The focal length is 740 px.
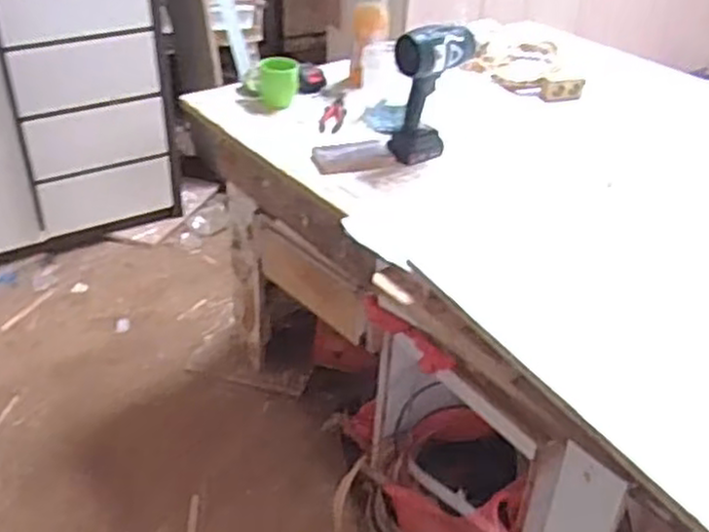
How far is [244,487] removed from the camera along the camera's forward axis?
1.95 meters

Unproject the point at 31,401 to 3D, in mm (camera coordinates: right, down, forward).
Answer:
(-959, 404, 2187)

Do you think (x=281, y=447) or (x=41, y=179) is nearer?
(x=281, y=447)

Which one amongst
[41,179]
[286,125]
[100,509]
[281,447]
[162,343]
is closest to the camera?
[286,125]

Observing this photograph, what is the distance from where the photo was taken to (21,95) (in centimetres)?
252.3

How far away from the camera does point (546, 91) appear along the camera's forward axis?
6.289 feet

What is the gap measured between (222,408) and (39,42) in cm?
137.3

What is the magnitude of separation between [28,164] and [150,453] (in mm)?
1249

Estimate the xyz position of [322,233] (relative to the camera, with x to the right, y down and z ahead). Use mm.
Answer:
(-72, -74, 1671)

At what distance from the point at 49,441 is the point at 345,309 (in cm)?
98.8

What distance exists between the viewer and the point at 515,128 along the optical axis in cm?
182.1

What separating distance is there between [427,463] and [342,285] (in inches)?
17.52

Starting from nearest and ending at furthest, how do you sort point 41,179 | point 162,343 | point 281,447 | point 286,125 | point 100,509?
point 286,125
point 100,509
point 281,447
point 162,343
point 41,179

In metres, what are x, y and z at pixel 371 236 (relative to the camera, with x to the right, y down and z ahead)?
(0.031, -0.053, 1.326)

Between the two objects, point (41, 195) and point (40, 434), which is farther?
point (41, 195)

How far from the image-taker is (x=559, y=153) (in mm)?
1731

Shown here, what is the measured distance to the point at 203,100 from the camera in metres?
1.79

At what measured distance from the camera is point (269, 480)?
1983mm

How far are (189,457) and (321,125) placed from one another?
3.236ft

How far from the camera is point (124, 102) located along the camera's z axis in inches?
106.05

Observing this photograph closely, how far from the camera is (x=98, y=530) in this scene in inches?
71.51

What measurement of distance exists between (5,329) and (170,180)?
0.81 meters

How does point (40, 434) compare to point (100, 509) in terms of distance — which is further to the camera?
point (40, 434)
